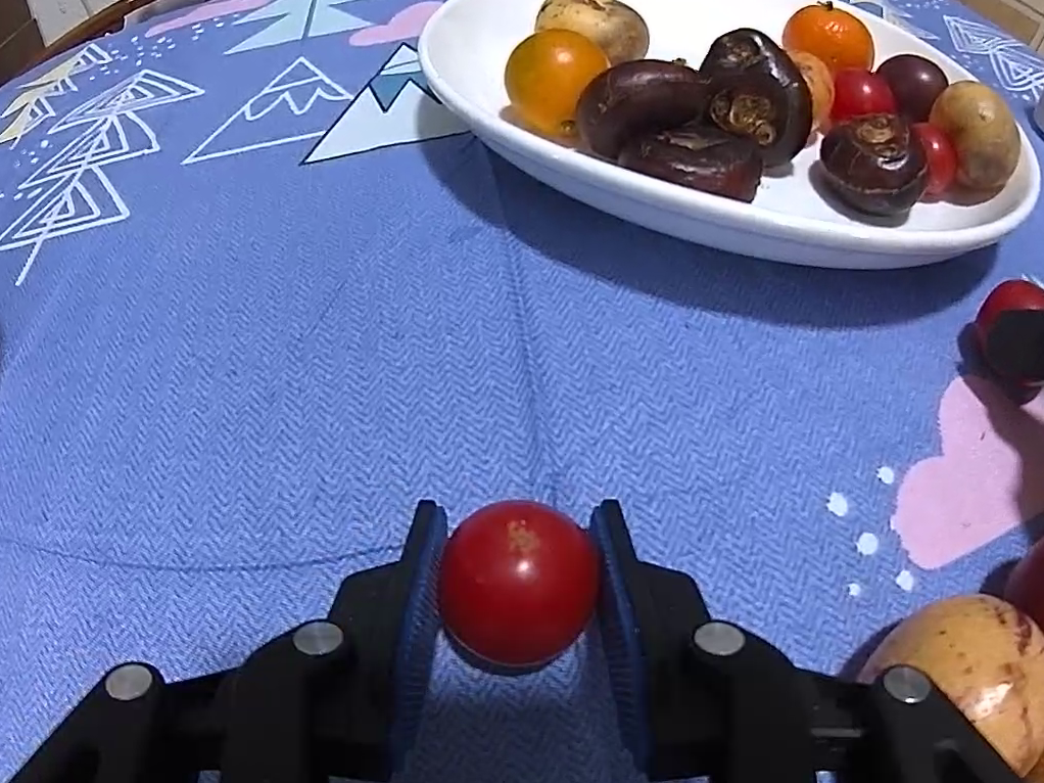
Exchanging the red tomato at pixel (516,567) with the tan fruit at pixel (976,646), does the red tomato at pixel (516,567) travel toward the image's left or right side?
right
Would cropping away the right half of this picture keep the tan fruit at pixel (976,646) in view?
no
